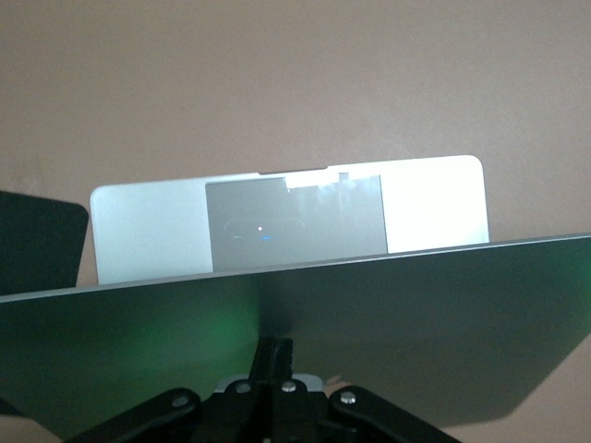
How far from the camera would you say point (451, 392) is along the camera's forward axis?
0.232 m

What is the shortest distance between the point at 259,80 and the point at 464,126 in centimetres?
16.9

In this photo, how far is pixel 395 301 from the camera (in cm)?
16.0

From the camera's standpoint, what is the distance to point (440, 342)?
7.37 inches

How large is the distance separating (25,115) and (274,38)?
198 millimetres

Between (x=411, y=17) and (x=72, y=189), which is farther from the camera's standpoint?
(x=411, y=17)

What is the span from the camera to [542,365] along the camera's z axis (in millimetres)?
227

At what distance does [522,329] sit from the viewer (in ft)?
0.626

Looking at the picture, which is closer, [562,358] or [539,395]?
[562,358]

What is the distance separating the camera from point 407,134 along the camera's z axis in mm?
287

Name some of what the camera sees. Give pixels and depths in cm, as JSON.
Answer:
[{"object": "lid", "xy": [388, 323], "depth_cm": 17.0}]

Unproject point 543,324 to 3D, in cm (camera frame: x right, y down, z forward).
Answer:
(13.2, 5.3, 19.1)

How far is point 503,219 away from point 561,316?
0.393ft

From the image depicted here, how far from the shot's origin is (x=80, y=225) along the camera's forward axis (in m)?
0.267

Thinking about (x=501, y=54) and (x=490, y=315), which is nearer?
(x=490, y=315)

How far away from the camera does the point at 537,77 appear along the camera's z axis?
0.973 feet

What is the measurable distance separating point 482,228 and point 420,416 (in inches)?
5.93

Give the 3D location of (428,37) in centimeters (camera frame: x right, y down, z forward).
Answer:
(10.6, -15.4, 29.0)
